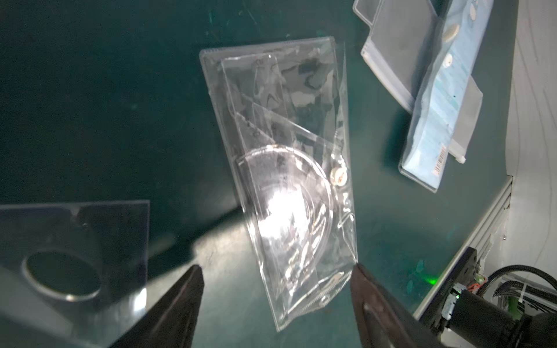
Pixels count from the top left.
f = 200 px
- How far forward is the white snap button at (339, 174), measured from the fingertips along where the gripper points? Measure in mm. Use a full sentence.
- The forward distance from the fingertips along the approach axis to the white snap button at (339, 174) is 68 millimetres.
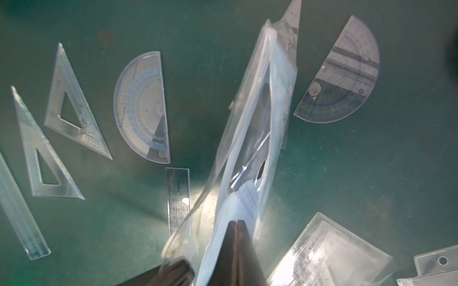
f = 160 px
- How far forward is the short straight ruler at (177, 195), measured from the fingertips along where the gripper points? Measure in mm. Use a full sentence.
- The forward distance from the fingertips along the approach axis to the short straight ruler at (177, 195) is 70 millimetres.
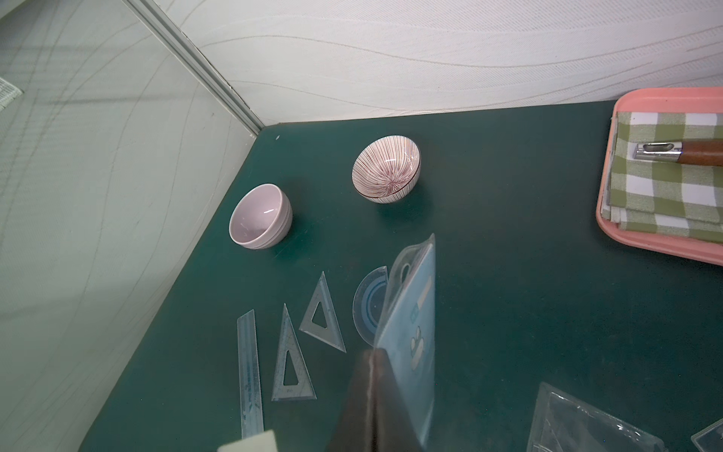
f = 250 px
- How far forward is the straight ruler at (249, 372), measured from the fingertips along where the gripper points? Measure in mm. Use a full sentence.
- The forward distance from the fingertips along the approach axis to the straight ruler at (249, 372) is 183 millimetres.
